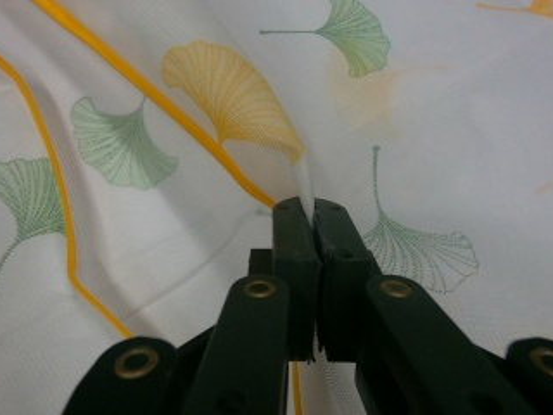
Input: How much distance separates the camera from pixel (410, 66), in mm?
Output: Roughly 179 millimeters.
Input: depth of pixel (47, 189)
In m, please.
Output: Roughly 0.136 meters.
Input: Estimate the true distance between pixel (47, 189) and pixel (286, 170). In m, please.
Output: Roughly 0.087 meters.
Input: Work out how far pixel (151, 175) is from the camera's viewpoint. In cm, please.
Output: Roughly 14.5 centimeters.
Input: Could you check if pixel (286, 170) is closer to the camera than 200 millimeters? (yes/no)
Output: Yes.
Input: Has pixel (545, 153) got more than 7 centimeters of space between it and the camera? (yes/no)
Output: Yes.
